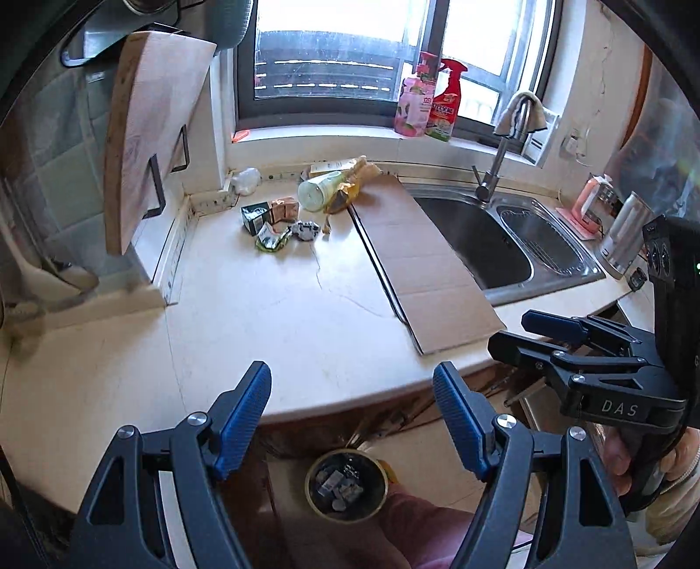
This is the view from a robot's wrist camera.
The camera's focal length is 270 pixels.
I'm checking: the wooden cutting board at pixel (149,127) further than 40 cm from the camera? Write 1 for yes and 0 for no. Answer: 0
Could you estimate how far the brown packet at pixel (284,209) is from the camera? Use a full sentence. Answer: The brown packet at pixel (284,209) appears at a camera distance of 48.3 cm.
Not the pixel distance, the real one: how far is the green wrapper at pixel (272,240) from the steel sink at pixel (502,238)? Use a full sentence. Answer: The straight-line distance between the green wrapper at pixel (272,240) and the steel sink at pixel (502,238) is 59.4 cm.
